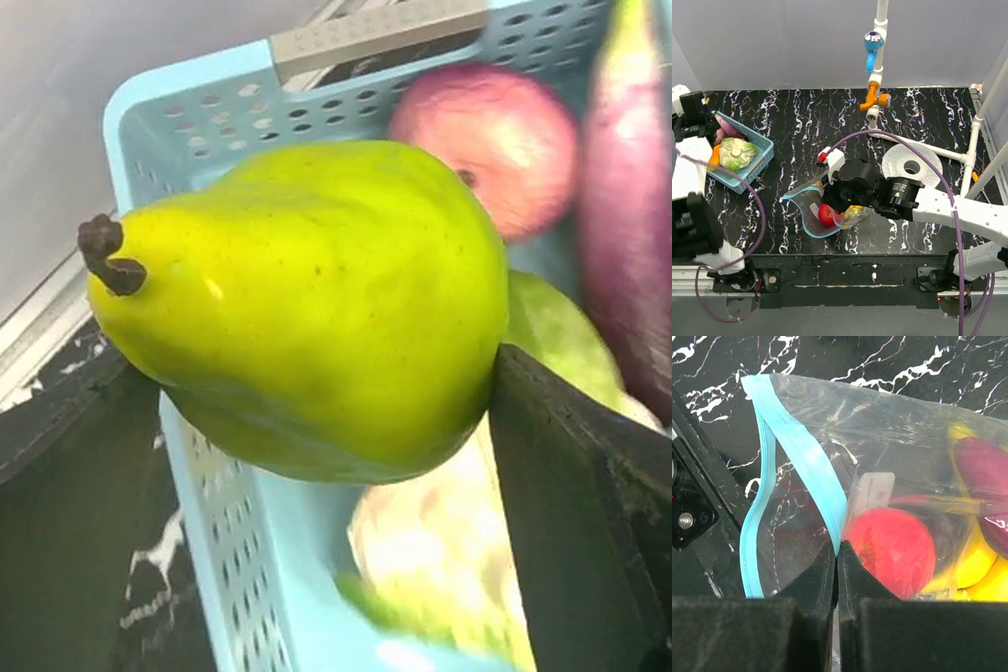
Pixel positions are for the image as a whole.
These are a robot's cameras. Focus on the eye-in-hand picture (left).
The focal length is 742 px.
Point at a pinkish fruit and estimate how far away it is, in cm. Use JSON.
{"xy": [486, 137], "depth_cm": 27.6}
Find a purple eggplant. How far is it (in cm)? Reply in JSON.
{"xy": [631, 231], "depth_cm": 27.2}
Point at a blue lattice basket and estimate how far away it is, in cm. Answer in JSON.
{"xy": [187, 94], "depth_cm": 26.9}
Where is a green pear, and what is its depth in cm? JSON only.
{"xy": [324, 282], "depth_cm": 10.7}
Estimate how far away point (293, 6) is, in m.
0.368
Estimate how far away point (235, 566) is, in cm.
25.6
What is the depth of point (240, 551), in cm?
26.6
